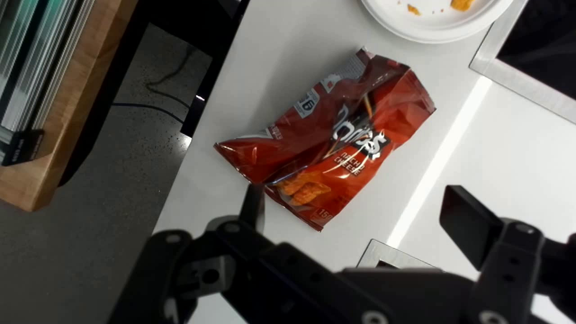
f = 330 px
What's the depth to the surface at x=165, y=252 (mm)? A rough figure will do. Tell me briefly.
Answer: The camera is 100 mm from the surface at x=165, y=252.
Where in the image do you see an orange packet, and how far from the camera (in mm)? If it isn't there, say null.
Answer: x=328, y=144, 236 mm
